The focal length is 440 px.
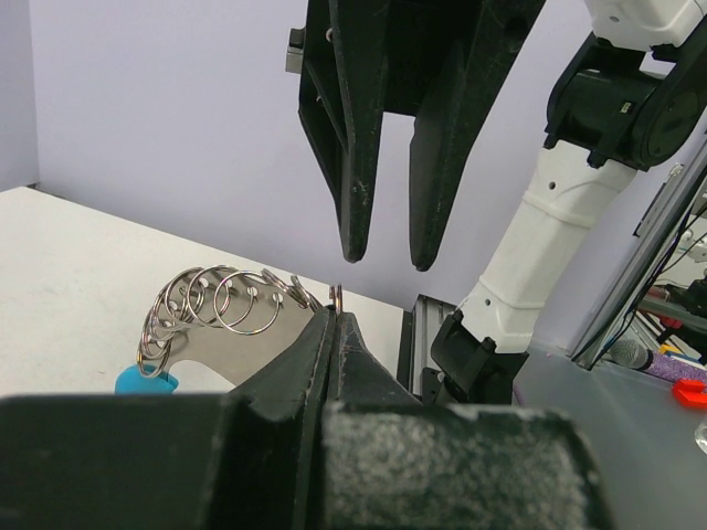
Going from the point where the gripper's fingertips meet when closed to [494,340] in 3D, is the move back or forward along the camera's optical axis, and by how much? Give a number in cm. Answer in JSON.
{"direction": "forward", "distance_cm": 25.9}

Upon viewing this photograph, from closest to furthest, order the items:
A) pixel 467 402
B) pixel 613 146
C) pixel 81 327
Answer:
pixel 613 146, pixel 467 402, pixel 81 327

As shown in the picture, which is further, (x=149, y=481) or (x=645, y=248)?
(x=645, y=248)

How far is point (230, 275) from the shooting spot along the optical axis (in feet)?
0.515

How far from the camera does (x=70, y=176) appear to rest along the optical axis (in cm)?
79.3

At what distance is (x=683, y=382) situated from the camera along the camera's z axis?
0.716 metres

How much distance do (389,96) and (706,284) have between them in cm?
136.3

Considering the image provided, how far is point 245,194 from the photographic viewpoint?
2.472 feet

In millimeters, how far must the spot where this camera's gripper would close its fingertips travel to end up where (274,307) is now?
24

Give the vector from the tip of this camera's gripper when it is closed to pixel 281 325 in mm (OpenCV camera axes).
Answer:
(-21, 3, 9)

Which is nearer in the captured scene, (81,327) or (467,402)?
(467,402)

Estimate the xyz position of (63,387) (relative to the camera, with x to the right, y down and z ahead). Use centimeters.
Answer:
(-28.2, 11.5, 42.2)

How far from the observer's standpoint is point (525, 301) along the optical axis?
39.8 centimetres

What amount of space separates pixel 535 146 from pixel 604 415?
408 millimetres

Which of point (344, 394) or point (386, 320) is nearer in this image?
point (344, 394)

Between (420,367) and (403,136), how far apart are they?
348 millimetres

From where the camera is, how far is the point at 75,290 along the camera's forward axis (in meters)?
0.551

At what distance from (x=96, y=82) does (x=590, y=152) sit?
75.0 centimetres

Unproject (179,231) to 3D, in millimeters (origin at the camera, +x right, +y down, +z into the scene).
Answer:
(-318, -71, 802)

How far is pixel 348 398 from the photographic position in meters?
0.076

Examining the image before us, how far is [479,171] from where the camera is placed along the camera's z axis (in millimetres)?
675

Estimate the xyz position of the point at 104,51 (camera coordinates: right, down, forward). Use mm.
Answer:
(-397, -352, 691)

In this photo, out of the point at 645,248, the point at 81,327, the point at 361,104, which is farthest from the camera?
the point at 645,248

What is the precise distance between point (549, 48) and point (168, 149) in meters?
0.613

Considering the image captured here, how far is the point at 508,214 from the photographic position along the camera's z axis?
69.7 centimetres

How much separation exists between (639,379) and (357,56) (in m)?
0.820

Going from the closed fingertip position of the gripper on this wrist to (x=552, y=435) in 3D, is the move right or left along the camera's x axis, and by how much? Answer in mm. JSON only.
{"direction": "right", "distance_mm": 20}
